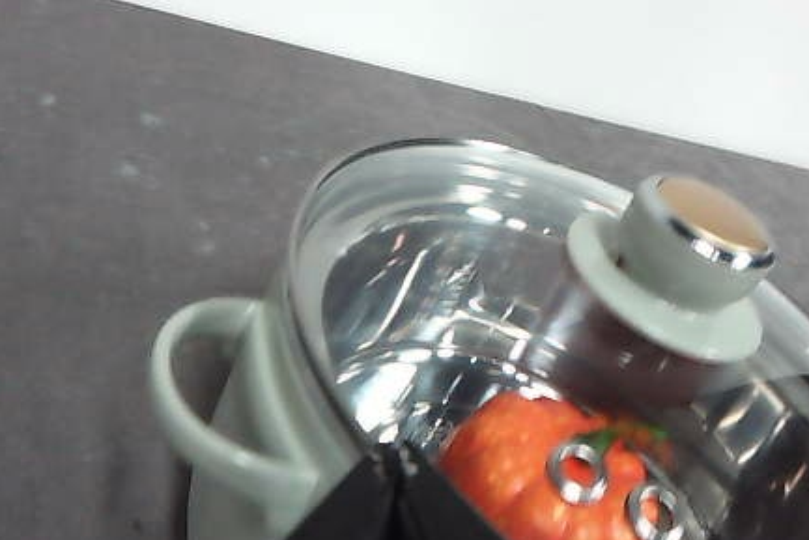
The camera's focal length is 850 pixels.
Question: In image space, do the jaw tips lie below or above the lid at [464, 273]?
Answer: below

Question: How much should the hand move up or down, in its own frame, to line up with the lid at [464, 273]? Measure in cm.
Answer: down: 4.8 cm

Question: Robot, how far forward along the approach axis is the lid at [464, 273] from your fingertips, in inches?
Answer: 9.3 in

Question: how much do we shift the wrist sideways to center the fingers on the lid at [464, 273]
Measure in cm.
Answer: right: 3.1 cm

